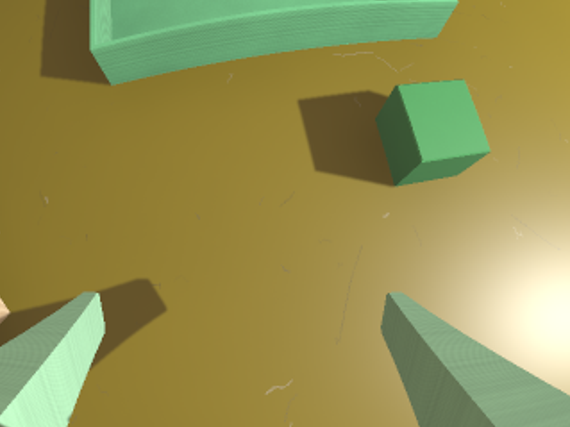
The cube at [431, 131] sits 7 inches from the camera.
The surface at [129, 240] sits 7 inches from the camera.
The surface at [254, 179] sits 8 inches from the camera.
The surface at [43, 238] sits 7 inches from the camera.
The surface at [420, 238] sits 8 inches from the camera.
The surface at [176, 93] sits 8 inches from the camera.
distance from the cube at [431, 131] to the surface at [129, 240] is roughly 6 inches
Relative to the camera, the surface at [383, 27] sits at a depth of 8 inches.
